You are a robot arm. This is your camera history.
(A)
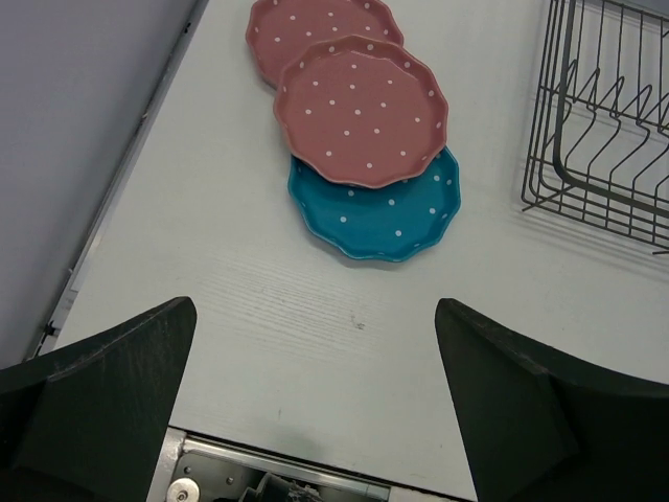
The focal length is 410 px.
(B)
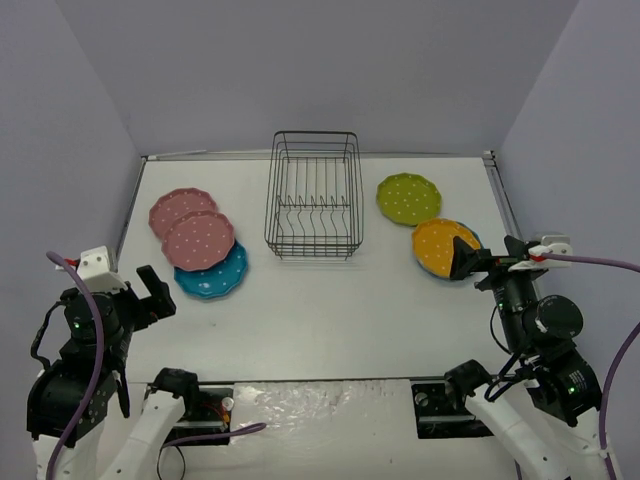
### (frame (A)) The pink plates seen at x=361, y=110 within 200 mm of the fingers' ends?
No.

